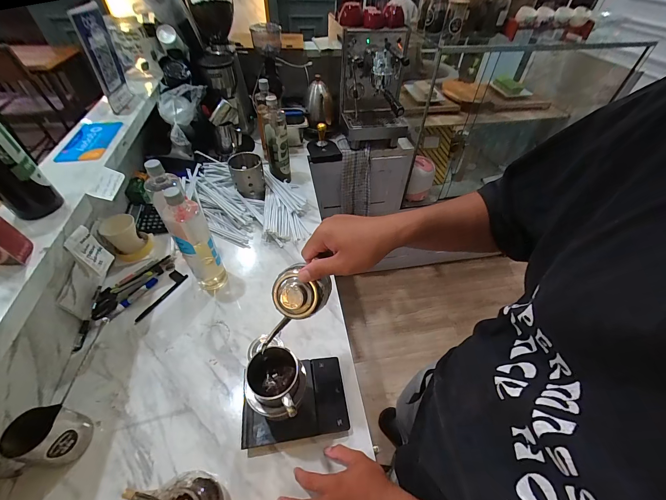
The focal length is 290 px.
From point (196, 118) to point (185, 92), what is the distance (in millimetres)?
82

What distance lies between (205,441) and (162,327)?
257mm

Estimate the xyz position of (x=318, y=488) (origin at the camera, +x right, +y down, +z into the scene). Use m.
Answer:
(-0.022, 0.357, 0.427)

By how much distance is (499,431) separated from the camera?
273mm

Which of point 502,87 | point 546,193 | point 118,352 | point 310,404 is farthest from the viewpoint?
point 502,87

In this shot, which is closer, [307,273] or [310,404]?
[307,273]

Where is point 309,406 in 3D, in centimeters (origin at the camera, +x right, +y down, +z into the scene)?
(-4.2, 28.0, 50.9)

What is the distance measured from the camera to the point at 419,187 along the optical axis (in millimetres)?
1409

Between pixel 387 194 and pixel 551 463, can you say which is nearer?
pixel 551 463

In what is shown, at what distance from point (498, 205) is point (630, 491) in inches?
11.49

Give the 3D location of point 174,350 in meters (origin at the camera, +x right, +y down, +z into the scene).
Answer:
(-0.328, 0.208, 0.589)

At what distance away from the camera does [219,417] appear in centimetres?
51.4

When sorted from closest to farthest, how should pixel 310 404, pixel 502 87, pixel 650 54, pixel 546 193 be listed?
pixel 546 193 < pixel 310 404 < pixel 650 54 < pixel 502 87

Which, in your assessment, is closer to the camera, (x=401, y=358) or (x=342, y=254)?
(x=342, y=254)

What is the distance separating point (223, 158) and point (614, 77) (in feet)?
5.857

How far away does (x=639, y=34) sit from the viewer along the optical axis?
106.3 centimetres

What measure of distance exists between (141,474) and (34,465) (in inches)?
6.24

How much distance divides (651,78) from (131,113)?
186.9 cm

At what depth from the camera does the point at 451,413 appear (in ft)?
1.117

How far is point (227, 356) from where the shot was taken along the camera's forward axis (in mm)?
589

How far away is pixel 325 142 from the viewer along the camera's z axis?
1168 mm

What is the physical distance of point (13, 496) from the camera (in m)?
0.423

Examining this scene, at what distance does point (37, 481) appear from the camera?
17.28 inches
